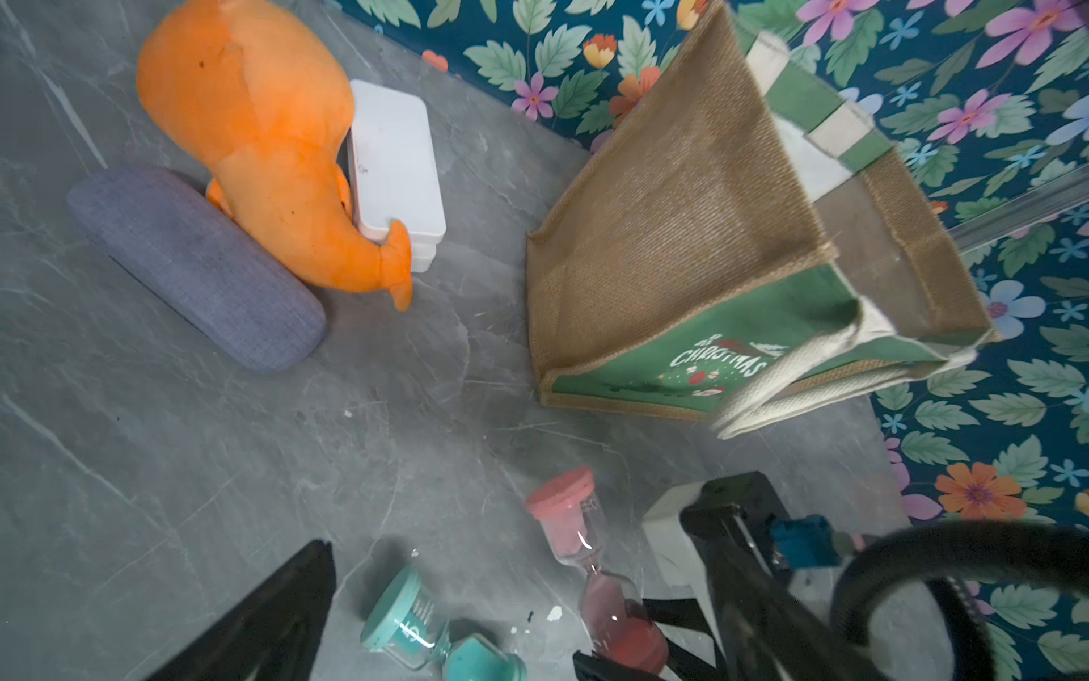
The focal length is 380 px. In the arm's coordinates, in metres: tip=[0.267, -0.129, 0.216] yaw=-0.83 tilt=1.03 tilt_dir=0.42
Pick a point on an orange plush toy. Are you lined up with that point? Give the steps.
Orange plush toy: pixel (244, 88)
Spot straight below the gripper: (386, 556)
Gap right in the image ≈ -0.139 m
Gap up in the image ≈ 0.241 m
Image right, in the arm's axes = (cos(yaw), sin(yaw)) = (cos(-0.83), sin(-0.83)) = (0.675, -0.738)
Image up, in the arm's axes = (-sin(yaw), cos(yaw)) = (0.738, 0.675)
Move = gap right · image right + gap up · image up = -0.139 · (0.675, -0.738) + 0.241 · (0.738, 0.675) = (0.084, 0.265) m
Target = tip + move = (0.267, -0.129) + (0.084, 0.265) = (0.351, 0.136) m
Length of the move = √(0.084² + 0.265²) = 0.278 m
Lined up (within 0.02 m)? 0.278 ≥ 0.02, so no
